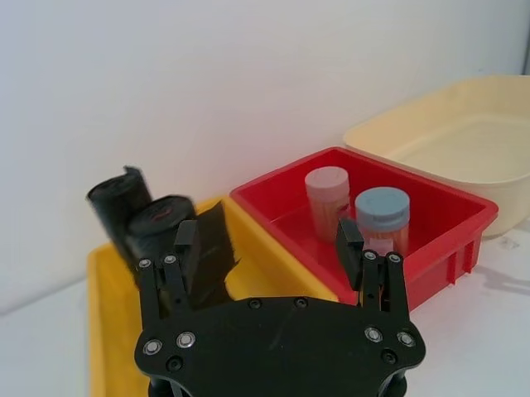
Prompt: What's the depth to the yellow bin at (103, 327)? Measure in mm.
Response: 279

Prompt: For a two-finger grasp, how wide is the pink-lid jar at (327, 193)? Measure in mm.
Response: 45

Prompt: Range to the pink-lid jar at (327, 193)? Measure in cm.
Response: 36.7

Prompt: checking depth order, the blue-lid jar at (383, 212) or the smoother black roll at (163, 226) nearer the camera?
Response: smoother black roll

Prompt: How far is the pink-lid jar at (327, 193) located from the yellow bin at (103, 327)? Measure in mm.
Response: 255

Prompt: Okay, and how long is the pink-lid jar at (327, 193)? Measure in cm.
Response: 9.0

